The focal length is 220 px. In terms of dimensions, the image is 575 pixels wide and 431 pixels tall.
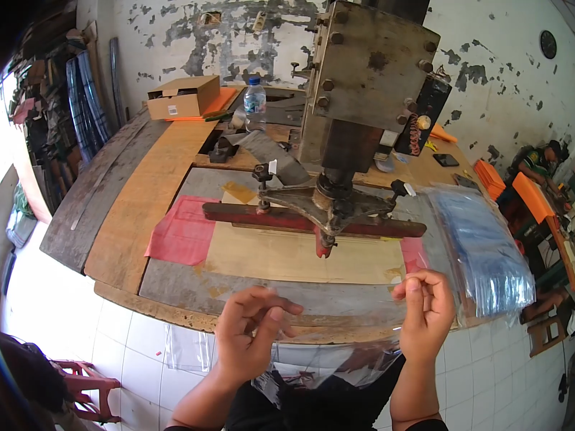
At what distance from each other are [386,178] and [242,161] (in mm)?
449

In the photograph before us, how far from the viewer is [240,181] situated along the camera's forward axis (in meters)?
0.583

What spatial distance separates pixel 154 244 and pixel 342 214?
1.357 ft

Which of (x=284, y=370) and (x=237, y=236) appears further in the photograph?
(x=284, y=370)

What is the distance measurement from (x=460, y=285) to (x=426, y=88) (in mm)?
520

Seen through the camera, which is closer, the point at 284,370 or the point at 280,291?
the point at 280,291

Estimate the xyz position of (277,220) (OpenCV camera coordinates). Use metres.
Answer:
(-0.019, 0.010, 0.430)

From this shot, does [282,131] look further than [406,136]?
Yes

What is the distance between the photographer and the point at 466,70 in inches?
38.05

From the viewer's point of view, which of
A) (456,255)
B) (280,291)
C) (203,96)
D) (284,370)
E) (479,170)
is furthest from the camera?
(479,170)

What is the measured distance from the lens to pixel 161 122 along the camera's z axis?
2.591 feet

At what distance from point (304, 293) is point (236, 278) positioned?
13.7 centimetres

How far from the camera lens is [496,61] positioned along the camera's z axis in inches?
31.03

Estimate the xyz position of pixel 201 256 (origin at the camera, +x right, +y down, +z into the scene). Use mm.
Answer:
(-184, 86, 439)

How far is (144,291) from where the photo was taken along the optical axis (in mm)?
373

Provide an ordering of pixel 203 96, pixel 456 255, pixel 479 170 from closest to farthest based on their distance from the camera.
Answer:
pixel 456 255 → pixel 203 96 → pixel 479 170

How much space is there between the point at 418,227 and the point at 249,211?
1.207ft

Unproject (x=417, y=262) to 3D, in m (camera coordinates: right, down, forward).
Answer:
(0.314, 0.116, 0.464)

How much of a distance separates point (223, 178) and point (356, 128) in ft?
1.405

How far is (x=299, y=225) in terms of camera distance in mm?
433

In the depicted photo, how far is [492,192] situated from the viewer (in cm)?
137.8

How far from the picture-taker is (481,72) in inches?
36.92

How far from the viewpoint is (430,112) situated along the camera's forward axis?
1.464 feet
